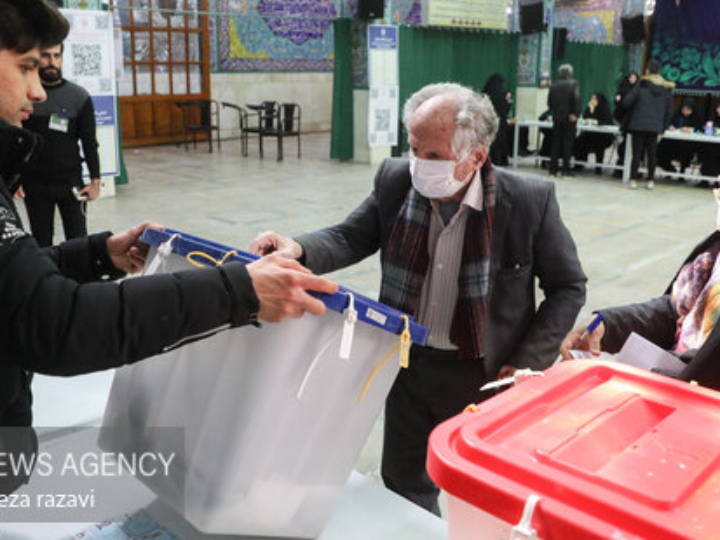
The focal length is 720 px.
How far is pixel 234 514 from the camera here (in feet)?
3.84

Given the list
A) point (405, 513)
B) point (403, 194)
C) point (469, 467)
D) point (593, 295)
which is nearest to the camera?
point (469, 467)

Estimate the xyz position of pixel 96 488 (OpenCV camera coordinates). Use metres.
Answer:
(-0.54, 0.45, 1.44)

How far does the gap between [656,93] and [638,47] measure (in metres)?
7.09

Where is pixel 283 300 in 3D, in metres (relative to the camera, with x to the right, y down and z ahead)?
(-0.11, 0.04, 1.04)

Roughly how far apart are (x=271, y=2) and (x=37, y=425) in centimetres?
1275

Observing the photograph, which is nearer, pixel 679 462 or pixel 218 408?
pixel 679 462

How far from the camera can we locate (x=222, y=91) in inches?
507

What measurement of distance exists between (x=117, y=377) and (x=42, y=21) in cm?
69

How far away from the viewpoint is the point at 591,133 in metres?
10.2

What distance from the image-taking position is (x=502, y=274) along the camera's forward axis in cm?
180

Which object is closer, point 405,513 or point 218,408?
point 218,408

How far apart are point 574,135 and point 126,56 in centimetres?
708

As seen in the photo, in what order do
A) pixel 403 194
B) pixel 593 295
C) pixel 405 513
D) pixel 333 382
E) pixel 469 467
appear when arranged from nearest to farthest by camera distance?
pixel 469 467 < pixel 333 382 < pixel 405 513 < pixel 403 194 < pixel 593 295

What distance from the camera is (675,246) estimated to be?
6.10 m

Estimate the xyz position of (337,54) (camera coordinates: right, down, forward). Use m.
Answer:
(-0.33, -3.11, 10.29)

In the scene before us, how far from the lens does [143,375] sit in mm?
1313

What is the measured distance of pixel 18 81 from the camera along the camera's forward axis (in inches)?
40.0

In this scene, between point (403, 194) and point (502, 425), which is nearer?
point (502, 425)

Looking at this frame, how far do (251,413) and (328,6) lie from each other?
14.3 m

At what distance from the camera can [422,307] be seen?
1830 mm

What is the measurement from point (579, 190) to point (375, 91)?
9.99ft

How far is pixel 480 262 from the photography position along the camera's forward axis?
5.70ft
